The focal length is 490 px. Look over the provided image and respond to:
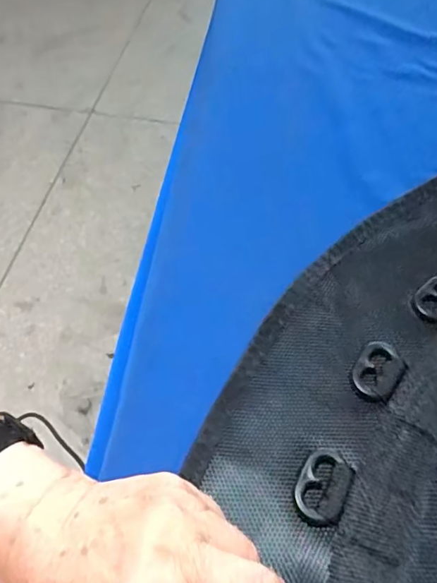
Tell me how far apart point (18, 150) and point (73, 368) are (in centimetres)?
75.6

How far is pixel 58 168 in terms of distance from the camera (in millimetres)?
1399

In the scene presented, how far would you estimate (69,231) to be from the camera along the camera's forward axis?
4.351 ft

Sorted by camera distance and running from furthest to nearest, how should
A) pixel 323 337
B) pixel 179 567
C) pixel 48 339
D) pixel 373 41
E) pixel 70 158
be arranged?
1. pixel 70 158
2. pixel 48 339
3. pixel 373 41
4. pixel 323 337
5. pixel 179 567

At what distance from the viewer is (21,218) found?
4.334 feet

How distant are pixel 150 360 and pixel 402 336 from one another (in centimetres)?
36.2

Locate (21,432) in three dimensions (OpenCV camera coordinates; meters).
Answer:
(-0.113, 0.079, 0.282)

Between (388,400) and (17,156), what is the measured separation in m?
1.414

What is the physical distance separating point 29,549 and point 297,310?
21.4 centimetres

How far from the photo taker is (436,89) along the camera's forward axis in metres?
0.516

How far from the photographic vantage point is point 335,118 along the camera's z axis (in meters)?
0.499

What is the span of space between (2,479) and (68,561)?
0.185 feet

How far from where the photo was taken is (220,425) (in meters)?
0.311

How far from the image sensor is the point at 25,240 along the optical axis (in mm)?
1295

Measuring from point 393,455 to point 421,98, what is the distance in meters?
0.373

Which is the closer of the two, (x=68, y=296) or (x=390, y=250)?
(x=390, y=250)

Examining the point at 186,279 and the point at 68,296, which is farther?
the point at 68,296

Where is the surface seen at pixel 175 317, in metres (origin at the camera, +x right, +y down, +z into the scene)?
(-0.056, 0.031, 0.625)

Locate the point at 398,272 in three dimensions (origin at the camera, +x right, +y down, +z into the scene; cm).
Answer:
(13.2, -1.6, 37.5)

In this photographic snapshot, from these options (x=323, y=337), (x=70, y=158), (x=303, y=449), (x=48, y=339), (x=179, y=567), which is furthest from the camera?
(x=70, y=158)

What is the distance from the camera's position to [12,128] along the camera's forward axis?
145.7 cm

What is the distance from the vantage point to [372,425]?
1.027 feet

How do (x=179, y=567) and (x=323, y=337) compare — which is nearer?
(x=179, y=567)
